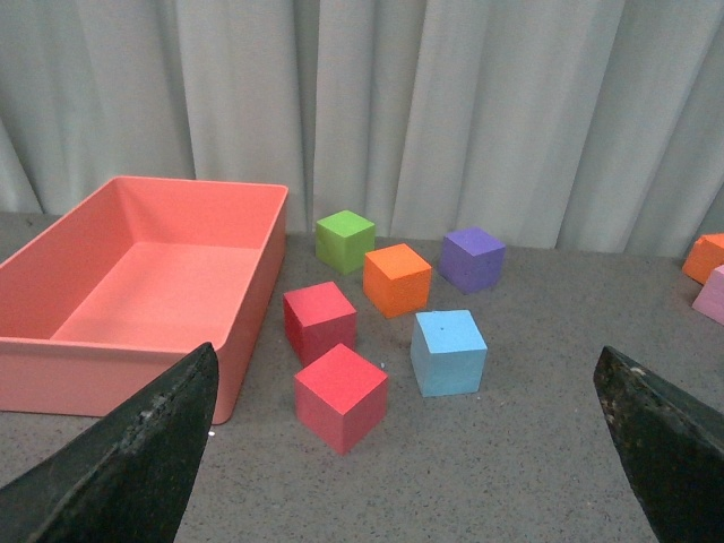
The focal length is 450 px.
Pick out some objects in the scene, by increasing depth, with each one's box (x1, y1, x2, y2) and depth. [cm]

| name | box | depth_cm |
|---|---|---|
| pink cube | [295, 344, 388, 455] | 37.2 |
| light blue cube | [411, 310, 488, 397] | 42.1 |
| pink cube | [283, 282, 356, 367] | 45.6 |
| orange cube | [363, 243, 432, 318] | 52.1 |
| purple cube | [439, 227, 506, 294] | 57.5 |
| pink cube | [692, 266, 724, 325] | 58.8 |
| pink plastic bin | [0, 178, 288, 424] | 60.0 |
| green cube | [316, 210, 376, 274] | 60.1 |
| orange cube | [682, 233, 724, 284] | 64.5 |

